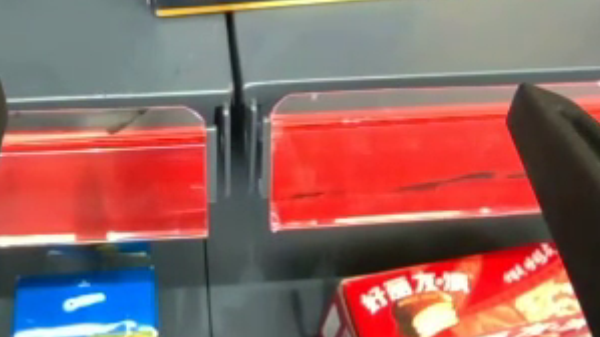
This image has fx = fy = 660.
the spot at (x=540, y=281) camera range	48.2 cm
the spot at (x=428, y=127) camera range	19.8 cm
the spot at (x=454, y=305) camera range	46.9 cm
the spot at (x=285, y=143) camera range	19.3 cm
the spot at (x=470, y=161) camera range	20.6 cm
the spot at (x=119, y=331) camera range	43.1 cm
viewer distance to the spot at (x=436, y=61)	20.3 cm
